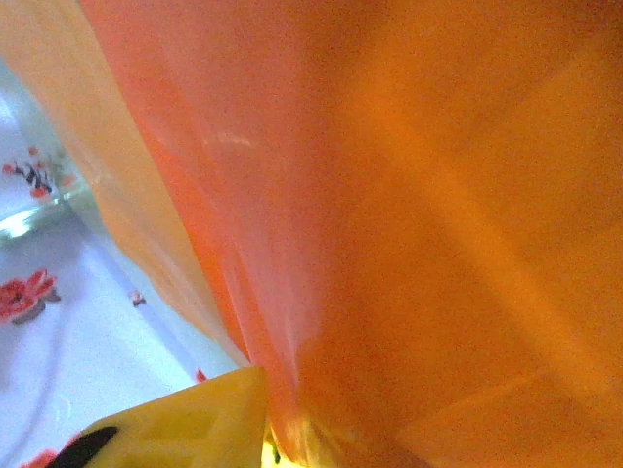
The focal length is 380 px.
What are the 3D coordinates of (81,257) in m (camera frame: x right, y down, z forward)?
(-0.403, 0.042, 0.664)

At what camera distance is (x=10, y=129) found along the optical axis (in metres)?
0.545

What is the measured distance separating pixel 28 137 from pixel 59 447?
44.1cm

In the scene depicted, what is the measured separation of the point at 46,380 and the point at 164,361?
6.52 inches

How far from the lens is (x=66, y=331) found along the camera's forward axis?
1.968 feet

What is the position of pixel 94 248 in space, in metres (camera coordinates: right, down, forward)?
(-0.388, 0.025, 0.678)

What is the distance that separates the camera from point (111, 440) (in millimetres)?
61

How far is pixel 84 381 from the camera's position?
22.37 inches

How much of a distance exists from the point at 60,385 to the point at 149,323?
0.478ft

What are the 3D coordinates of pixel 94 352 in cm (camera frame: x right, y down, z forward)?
(-34.0, 18.6, 59.1)

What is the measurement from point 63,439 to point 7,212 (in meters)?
0.380

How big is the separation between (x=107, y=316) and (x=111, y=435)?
645 millimetres

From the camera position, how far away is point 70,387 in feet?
1.841

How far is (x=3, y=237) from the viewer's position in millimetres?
644

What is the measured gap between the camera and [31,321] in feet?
1.957

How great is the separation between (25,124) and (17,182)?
174mm

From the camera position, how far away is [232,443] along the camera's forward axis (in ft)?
0.198

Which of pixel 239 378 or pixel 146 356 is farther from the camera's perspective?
pixel 146 356

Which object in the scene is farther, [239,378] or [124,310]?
[124,310]

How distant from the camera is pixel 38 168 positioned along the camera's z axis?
0.620 m
